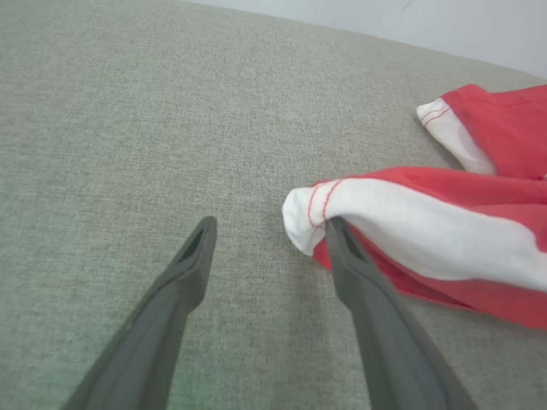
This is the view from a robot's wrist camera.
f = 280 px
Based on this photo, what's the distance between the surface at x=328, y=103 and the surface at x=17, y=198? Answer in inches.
7.1 inches
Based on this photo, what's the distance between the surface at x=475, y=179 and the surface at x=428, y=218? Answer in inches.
1.9 inches
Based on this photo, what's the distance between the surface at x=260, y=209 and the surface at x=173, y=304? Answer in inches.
2.7 inches
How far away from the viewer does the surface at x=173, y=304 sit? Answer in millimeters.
72 millimeters
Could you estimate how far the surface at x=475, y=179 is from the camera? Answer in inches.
4.6 inches
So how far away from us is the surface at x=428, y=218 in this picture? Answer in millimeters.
89 millimeters
